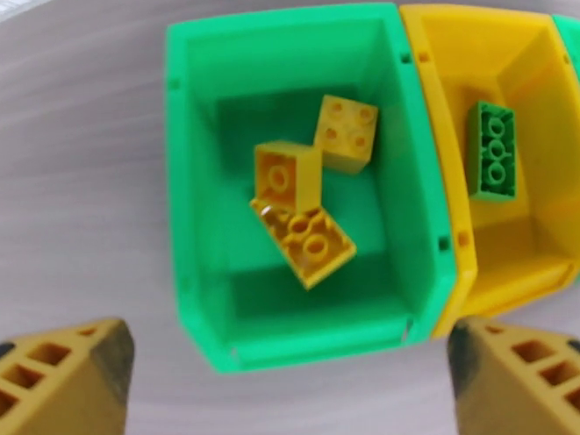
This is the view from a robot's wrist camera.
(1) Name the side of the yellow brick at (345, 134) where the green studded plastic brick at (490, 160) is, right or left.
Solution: Right
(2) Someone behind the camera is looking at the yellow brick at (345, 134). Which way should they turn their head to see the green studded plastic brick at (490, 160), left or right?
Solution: Right
